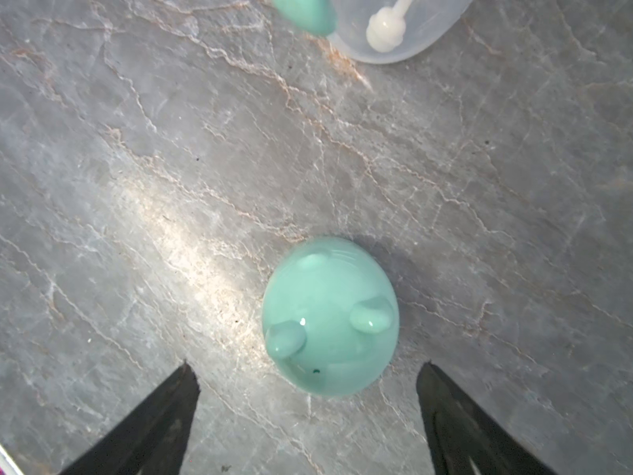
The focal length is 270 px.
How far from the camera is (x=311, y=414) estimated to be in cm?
15.7

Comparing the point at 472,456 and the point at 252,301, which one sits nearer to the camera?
the point at 472,456

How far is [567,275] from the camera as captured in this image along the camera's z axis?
153 mm

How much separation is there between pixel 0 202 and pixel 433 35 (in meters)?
0.260

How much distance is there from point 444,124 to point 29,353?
27.1 cm

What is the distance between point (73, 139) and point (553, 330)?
289 millimetres

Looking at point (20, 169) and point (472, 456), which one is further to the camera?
point (20, 169)

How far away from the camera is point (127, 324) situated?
0.152 m

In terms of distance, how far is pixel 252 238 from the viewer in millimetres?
150

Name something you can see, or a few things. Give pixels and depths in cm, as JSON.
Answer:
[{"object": "white straw", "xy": [385, 26], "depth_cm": 13.0}]

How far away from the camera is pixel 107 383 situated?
0.507 feet

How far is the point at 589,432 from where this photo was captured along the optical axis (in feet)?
0.522

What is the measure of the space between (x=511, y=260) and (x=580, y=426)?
0.097 meters

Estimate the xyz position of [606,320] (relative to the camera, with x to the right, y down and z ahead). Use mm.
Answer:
(159, 43, 155)

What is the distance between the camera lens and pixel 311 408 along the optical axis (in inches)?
6.18

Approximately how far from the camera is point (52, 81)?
142 millimetres

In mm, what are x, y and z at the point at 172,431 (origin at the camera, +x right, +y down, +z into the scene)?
(-45, 57, 82)
